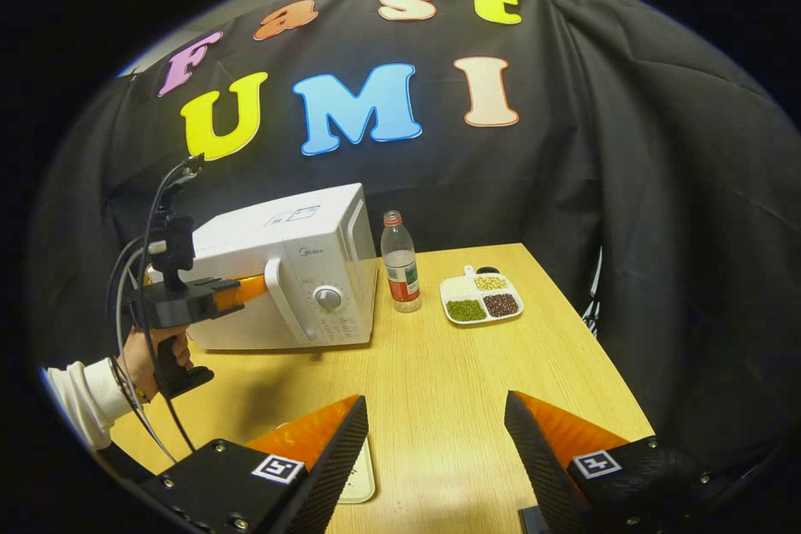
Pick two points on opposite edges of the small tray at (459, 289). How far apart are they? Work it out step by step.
Actual size ≈ 15.8 cm
Edges: (441, 300), (514, 287)
Size in the image = √((514 − 441)² + (300 − 287)²) = 74 px
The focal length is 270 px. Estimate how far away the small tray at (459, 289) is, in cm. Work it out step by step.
Distance from the camera = focal length × actual size ÷ size in the image = 270 × 15.8 ÷ 74 = 57.6 cm
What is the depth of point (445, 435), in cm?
31.3
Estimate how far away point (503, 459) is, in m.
0.269
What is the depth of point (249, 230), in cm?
37.7
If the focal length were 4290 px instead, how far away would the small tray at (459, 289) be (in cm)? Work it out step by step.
Distance from the camera = focal length × actual size ÷ size in the image = 4290 × 15.8 ÷ 74 = 916.0 cm
